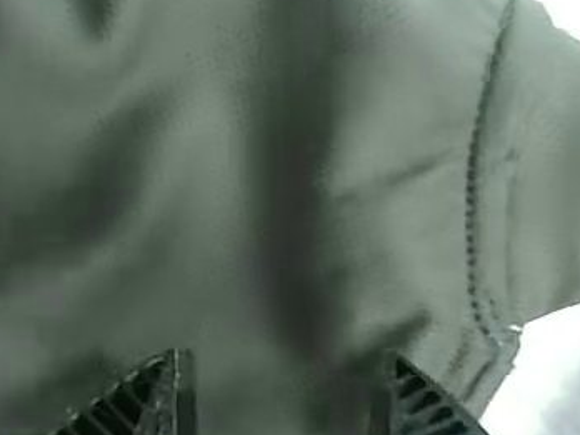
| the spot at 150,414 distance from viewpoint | 4 inches |
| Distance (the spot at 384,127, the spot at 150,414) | 3 inches |
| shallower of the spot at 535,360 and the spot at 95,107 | the spot at 95,107 |
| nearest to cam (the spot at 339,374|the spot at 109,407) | the spot at 109,407 |
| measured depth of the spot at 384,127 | 6 inches |
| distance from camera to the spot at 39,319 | 5 inches |
